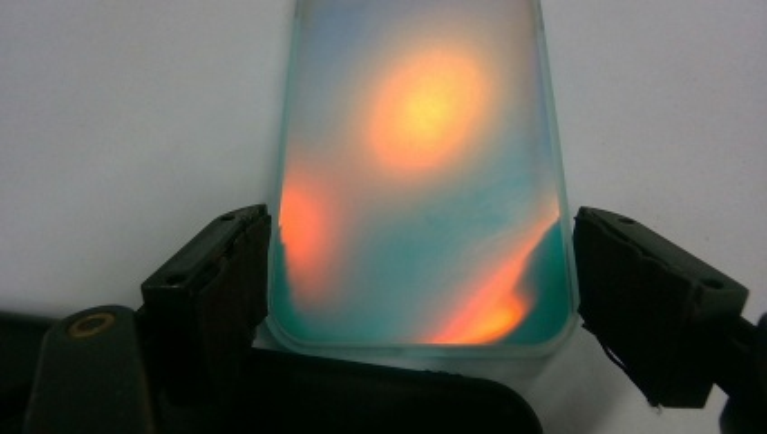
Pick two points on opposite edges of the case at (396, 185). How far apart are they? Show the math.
Physical size ≈ 7.6 cm
Edge pixels: (278, 181), (565, 193)
Size in the image = sqrt((565 - 278)^2 + (193 - 181)^2) = 287 px
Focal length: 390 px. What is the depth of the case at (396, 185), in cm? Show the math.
Distance from the camera = focal length * physical size / size in the image = 390 * 7.6 / 287 = 10.3 cm
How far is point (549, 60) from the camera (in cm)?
12.5
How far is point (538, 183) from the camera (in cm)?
9.9
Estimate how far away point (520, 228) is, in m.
0.094
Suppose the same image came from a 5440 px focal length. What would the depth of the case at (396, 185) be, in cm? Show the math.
Distance from the camera = focal length * physical size / size in the image = 5440 * 7.6 / 287 = 144.1 cm
